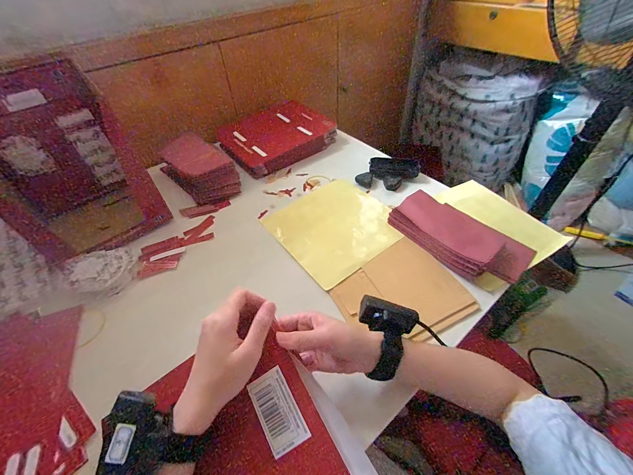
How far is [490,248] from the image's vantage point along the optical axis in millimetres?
483

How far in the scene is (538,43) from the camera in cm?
94.6

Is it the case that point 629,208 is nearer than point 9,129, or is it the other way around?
point 9,129

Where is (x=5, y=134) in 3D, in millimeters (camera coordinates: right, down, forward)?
(-542, -178, 497)

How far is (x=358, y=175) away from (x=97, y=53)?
0.578 m

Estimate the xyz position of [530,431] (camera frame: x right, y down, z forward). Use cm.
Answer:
(22.5, 20.4, 29.7)

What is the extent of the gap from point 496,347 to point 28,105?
110.6 centimetres

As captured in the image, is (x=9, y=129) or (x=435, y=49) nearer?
(x=9, y=129)

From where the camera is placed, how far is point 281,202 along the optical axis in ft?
2.001

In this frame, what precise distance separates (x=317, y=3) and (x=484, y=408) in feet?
3.587

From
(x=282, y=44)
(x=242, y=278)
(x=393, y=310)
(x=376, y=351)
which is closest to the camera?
(x=376, y=351)

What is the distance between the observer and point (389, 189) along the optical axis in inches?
24.74

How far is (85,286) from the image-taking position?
17.13 inches

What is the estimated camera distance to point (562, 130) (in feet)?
3.616

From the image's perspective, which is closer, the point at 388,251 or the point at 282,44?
the point at 388,251

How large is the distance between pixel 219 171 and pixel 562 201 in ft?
4.545

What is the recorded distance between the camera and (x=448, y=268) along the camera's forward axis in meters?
0.478

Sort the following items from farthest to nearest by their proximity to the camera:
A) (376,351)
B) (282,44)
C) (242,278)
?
1. (282,44)
2. (242,278)
3. (376,351)

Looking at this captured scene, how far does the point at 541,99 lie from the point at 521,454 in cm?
128.7

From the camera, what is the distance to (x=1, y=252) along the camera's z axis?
0.515 meters

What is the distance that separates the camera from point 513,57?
105.6cm

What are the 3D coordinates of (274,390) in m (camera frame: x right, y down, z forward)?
(-0.042, 0.152, 0.283)

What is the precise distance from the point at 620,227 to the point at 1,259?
1915mm
